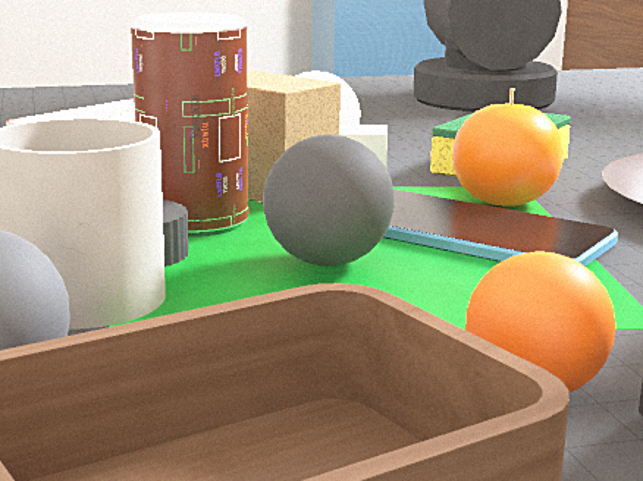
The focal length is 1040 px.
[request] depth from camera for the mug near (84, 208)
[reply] 453 millimeters.
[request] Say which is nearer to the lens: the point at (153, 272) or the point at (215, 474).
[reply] The point at (215, 474).
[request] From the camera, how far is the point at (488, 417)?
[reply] 337 millimeters.
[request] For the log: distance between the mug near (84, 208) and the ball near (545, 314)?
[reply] 203 millimeters.
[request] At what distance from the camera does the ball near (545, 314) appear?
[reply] 381 millimeters.
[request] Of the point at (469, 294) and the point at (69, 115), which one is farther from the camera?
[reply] The point at (69, 115).
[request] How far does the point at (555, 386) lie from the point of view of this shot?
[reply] 311 millimeters.
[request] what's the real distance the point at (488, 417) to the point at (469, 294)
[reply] 187 millimeters.
